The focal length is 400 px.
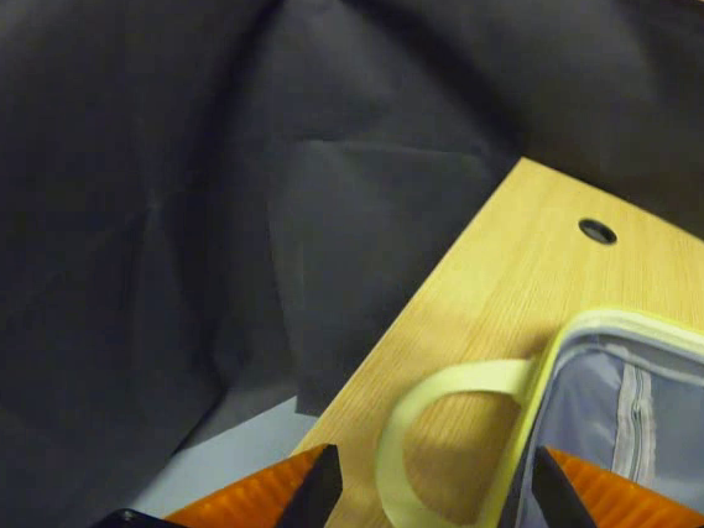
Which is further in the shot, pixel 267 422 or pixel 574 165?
pixel 267 422

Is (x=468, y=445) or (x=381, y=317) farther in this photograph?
(x=381, y=317)

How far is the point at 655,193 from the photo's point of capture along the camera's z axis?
0.478 m

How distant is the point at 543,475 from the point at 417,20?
2.072 feet

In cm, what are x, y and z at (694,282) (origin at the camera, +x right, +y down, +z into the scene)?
(46.7, 2.2, 39.5)

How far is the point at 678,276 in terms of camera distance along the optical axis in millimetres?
402

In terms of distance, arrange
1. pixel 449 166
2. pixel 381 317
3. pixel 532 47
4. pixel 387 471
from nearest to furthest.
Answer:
pixel 387 471
pixel 532 47
pixel 449 166
pixel 381 317

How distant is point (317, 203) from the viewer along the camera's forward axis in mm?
713

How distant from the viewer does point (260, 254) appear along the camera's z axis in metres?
0.788

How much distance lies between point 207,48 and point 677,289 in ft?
2.453

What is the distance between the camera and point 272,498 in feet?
0.315

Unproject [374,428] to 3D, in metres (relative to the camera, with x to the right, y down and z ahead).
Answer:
(0.010, 0.122, 0.239)

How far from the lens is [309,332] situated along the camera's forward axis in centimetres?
95.3

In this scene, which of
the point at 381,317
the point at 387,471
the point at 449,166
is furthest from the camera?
the point at 381,317

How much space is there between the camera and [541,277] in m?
0.382

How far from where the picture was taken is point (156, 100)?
449mm

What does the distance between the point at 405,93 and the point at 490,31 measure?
17.7cm

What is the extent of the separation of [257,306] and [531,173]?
65.2 cm

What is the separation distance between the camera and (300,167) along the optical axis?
26.43 inches

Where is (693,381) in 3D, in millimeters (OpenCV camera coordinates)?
(280, 111, 225)

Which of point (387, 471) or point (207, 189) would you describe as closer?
point (387, 471)

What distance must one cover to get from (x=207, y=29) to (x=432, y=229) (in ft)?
1.797

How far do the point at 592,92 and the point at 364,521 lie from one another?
628 mm
